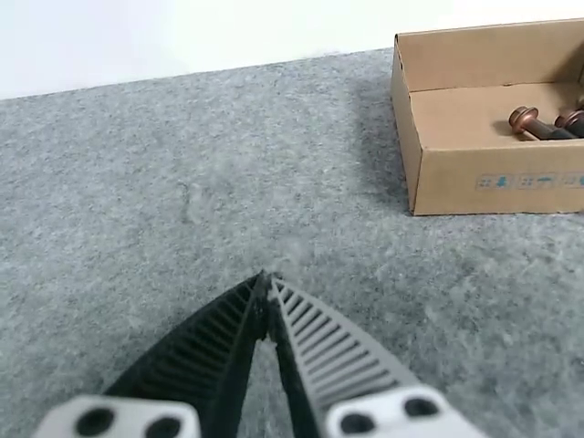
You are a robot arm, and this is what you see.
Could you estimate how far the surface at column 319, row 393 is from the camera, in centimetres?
It's about 8.2 cm away.
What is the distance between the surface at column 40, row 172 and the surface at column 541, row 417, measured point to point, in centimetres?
approx 37.8 cm
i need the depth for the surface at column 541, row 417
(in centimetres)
Maybe 17.1 cm.
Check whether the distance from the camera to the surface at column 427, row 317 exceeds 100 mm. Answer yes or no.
yes
